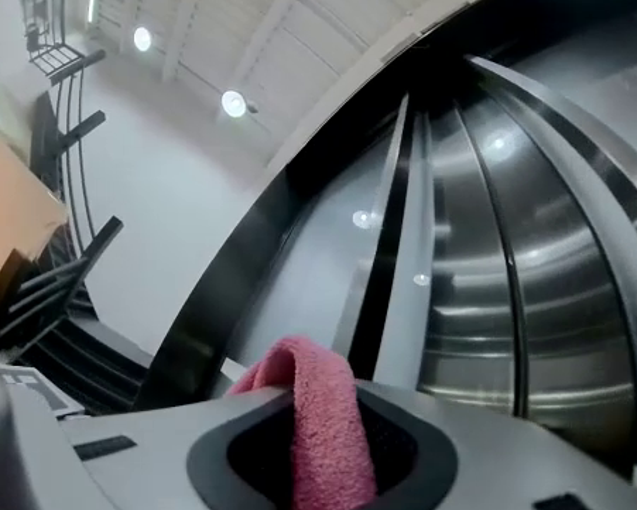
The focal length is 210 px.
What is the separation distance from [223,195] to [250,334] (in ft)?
16.18

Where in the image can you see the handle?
(391, 290)

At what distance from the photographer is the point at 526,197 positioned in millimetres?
193

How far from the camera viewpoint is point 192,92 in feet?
14.98

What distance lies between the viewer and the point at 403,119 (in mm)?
493

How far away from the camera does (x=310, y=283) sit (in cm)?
57.4

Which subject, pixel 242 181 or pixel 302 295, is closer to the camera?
pixel 302 295

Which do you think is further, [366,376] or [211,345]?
[211,345]

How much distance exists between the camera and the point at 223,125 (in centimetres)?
526.6

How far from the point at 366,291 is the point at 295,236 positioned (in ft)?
2.57

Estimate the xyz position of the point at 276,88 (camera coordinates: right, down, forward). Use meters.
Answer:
(-0.989, -3.769, 4.174)

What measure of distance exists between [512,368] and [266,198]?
1.24 metres

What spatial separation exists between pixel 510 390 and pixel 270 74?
5724 millimetres

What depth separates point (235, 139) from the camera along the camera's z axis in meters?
5.39

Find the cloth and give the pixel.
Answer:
(325,454)

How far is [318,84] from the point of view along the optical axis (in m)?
3.89

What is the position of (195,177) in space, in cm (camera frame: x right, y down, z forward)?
(-288.6, -184.1, 457.2)

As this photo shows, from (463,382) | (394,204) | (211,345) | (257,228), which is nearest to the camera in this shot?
(463,382)

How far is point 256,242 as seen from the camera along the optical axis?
1075 mm
